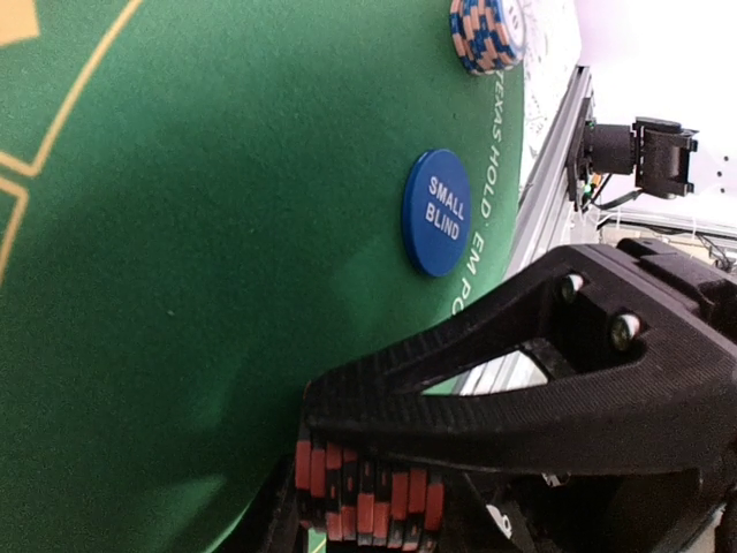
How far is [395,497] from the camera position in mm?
69

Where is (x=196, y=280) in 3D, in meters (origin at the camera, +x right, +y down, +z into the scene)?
(-0.034, 0.002, 0.075)

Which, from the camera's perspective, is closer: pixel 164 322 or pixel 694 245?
pixel 164 322

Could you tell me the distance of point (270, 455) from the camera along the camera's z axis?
0.096 meters

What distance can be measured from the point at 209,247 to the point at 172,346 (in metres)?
0.022

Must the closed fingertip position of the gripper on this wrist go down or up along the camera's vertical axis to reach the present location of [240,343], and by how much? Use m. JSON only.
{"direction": "up", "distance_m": 0.035}

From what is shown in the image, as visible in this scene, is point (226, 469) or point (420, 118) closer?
point (226, 469)

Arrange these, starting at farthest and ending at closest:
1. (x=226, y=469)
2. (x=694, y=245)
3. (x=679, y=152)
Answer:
(x=694, y=245) > (x=679, y=152) > (x=226, y=469)

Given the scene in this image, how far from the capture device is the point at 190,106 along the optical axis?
0.222 ft

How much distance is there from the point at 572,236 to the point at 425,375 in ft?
1.327

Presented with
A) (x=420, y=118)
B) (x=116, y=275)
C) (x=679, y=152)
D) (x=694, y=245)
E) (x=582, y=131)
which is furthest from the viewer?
(x=694, y=245)

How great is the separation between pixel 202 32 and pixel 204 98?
0.015 metres

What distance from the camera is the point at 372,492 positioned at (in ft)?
0.223

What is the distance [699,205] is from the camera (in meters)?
0.520

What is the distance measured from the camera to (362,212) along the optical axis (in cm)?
11.3

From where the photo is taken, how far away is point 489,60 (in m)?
0.144

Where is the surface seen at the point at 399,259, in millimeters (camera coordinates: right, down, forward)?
(11, -4, 132)

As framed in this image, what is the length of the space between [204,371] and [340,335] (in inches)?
1.73

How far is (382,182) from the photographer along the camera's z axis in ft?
0.390

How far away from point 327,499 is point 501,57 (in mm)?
166

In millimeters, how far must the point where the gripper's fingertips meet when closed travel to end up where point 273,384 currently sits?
33

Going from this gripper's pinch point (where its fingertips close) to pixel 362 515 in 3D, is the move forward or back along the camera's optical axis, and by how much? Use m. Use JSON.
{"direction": "back", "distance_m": 0.028}

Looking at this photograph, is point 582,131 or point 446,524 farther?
point 582,131

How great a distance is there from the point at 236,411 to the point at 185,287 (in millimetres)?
33

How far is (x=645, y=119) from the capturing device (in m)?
0.354

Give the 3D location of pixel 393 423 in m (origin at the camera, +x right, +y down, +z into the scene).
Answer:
(0.005, 0.026, 0.064)

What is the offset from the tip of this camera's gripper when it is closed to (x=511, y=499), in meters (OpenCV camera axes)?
(0.046, 0.020, 0.011)
